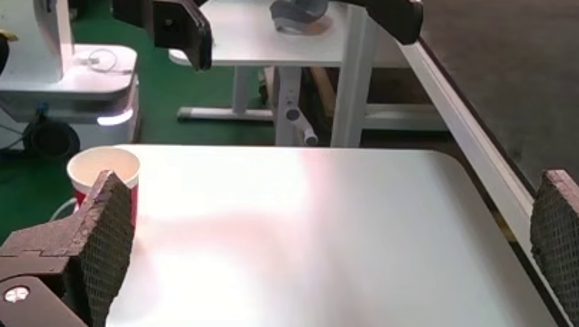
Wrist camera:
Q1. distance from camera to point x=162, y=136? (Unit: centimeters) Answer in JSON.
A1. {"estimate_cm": 258.9}

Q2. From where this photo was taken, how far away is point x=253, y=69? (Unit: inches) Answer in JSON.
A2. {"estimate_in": 105.5}

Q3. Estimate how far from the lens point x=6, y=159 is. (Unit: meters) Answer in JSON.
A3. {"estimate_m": 2.336}

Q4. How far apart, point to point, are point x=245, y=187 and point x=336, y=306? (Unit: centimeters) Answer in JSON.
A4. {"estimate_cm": 25.5}

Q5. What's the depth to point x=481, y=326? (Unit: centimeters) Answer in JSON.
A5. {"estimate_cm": 71.1}

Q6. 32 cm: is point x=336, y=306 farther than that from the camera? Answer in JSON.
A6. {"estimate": true}

